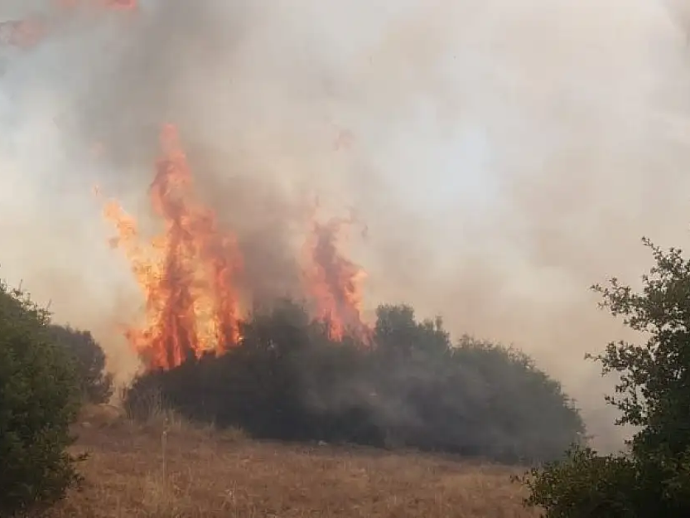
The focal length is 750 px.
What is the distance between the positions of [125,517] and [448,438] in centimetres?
2629

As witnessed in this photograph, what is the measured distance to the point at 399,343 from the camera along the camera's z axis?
41.9m

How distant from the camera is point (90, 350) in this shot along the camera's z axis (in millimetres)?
41972

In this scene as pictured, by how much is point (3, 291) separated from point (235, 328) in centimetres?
2223

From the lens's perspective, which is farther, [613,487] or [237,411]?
[237,411]

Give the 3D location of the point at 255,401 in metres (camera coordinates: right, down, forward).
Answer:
(-4.43, 7.06, 36.90)

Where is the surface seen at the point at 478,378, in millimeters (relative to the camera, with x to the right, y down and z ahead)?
(6837, 6137, 38976)

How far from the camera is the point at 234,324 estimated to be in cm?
3902

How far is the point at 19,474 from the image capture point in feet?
42.7

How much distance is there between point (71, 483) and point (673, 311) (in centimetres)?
1183

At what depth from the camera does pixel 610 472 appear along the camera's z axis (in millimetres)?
8961

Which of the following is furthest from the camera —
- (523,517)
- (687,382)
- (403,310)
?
(403,310)

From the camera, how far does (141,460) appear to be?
21144 millimetres

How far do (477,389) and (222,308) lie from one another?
1371 cm

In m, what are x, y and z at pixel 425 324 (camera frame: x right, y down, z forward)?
(4.60, 3.76, 43.39)

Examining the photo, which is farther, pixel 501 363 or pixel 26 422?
pixel 501 363

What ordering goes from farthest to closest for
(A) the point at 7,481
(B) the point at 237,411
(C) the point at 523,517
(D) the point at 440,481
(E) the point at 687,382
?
1. (B) the point at 237,411
2. (D) the point at 440,481
3. (C) the point at 523,517
4. (A) the point at 7,481
5. (E) the point at 687,382

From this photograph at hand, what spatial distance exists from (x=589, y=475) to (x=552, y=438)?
1237 inches

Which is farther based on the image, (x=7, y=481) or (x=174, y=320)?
(x=174, y=320)

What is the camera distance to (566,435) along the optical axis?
39.5 metres

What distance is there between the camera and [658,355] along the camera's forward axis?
366 inches

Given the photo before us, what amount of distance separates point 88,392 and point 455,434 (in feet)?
60.5

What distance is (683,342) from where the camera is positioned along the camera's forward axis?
29.3 ft
